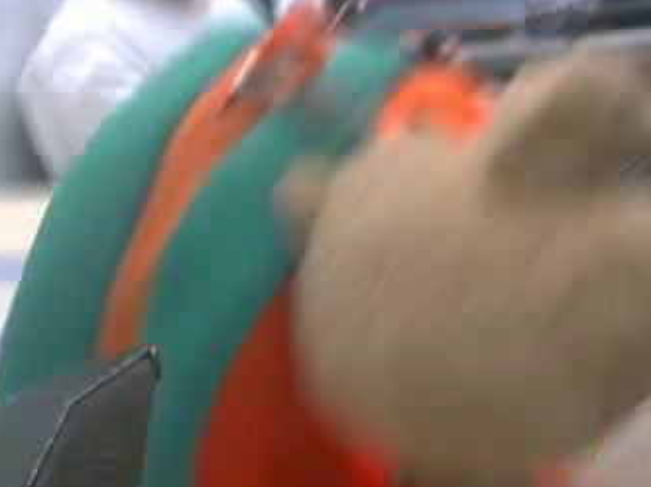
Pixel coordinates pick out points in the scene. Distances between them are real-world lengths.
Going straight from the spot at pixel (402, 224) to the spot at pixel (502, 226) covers 0.7 inches.
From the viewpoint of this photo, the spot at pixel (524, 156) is 5.7 inches away.
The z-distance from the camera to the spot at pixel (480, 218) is 5.7 inches.
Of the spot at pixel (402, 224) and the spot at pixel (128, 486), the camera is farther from the spot at pixel (402, 224).
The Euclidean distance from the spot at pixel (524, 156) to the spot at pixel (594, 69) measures 0.8 inches.
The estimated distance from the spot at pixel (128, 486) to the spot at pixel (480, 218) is 3.3 inches.
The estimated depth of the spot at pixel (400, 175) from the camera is 6.1 inches.
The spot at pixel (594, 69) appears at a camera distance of 5.7 inches.
